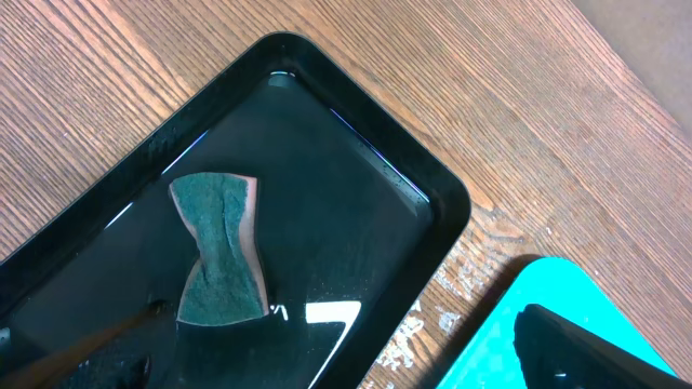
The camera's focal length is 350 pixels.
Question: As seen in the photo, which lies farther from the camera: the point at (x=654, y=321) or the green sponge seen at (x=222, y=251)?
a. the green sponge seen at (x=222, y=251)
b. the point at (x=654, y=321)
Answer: b.

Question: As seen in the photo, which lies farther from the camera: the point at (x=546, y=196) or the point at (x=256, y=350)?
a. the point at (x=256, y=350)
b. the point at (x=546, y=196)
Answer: b.

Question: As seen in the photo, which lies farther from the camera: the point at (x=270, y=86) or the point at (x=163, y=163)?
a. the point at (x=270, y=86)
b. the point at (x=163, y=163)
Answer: a.

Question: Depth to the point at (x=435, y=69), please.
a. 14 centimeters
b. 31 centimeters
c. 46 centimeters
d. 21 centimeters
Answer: b.

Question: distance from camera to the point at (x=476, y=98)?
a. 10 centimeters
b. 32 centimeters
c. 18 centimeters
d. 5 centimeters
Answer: b.

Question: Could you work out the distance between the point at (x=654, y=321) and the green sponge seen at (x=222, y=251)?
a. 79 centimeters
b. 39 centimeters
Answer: b.

